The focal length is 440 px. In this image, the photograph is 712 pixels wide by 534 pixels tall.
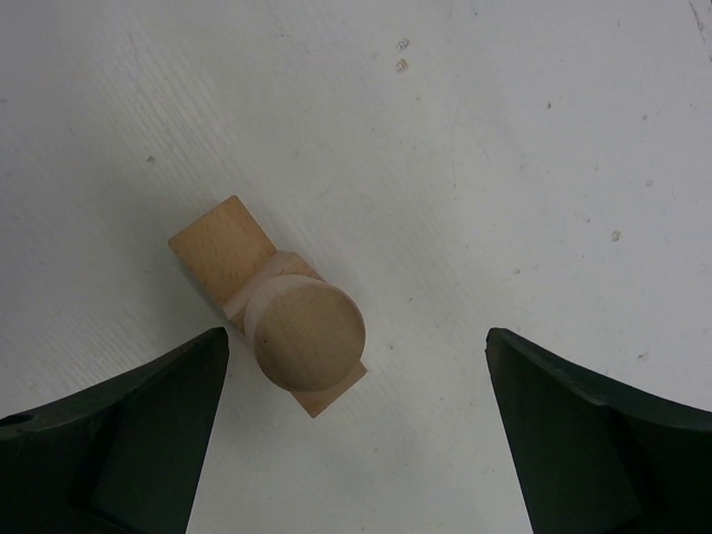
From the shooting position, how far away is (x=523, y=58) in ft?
0.815

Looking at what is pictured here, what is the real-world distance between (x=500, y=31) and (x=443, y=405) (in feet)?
0.692

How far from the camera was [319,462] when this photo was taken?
21.9cm

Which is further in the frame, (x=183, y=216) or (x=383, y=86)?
(x=383, y=86)

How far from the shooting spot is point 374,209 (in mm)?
222

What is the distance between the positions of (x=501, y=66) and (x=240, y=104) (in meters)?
0.146

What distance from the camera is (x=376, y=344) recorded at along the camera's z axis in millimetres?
226

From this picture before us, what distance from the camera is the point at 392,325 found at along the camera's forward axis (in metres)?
0.228

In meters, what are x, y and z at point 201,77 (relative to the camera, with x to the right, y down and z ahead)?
(-0.072, -0.087, 0.191)

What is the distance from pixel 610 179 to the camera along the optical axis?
0.910ft

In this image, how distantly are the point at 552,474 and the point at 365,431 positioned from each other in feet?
0.457

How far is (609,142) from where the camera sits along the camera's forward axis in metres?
0.276

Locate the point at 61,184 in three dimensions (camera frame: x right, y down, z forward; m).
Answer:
(-0.123, -0.037, 0.176)

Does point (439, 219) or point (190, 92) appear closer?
point (190, 92)

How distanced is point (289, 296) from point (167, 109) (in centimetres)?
13.0

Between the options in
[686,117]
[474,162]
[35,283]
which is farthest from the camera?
[686,117]

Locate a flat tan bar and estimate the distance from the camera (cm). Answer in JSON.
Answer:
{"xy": [223, 250], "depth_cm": 16.6}

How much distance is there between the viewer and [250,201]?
0.201m

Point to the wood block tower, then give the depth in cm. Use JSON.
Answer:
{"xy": [278, 312], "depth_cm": 10.5}
